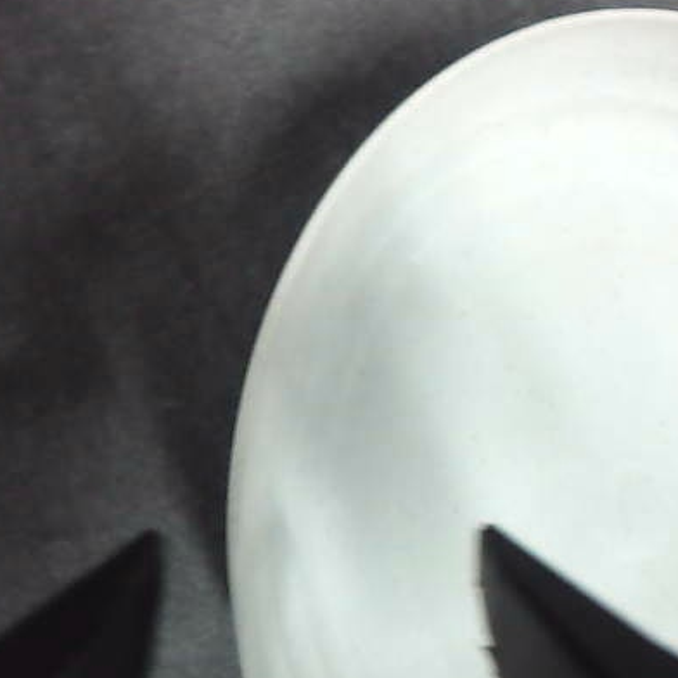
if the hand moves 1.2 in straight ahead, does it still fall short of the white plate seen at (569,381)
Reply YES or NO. YES
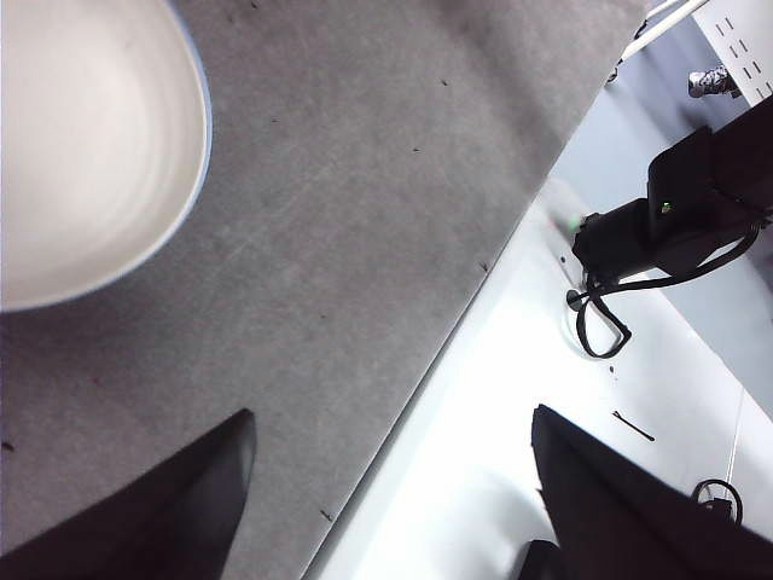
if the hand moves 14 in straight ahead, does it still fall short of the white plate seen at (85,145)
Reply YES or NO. NO
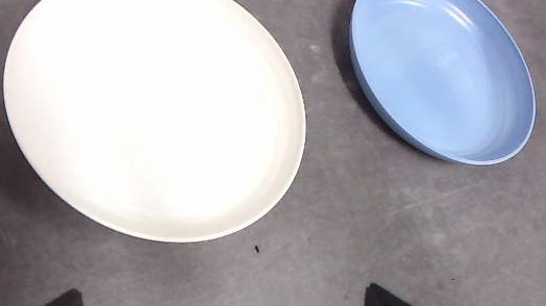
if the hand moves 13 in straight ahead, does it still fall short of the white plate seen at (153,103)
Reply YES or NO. NO
